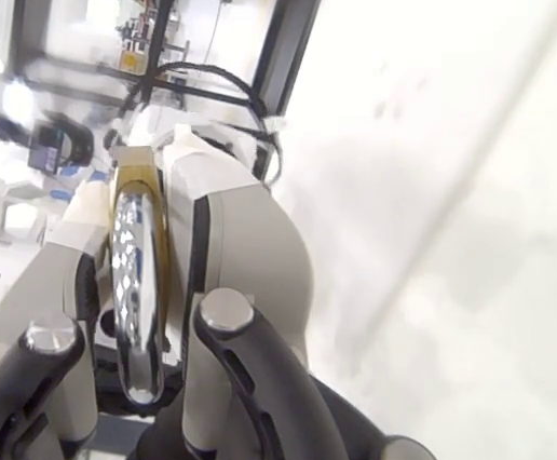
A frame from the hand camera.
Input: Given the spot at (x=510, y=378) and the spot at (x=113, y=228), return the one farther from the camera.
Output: The spot at (x=510, y=378).
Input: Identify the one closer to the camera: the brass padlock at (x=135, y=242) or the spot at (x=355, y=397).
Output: The brass padlock at (x=135, y=242).
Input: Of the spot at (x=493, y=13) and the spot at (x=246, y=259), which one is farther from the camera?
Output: The spot at (x=493, y=13).
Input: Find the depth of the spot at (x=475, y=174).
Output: 28.5 centimetres.
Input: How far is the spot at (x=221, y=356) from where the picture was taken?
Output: 8.8 centimetres.
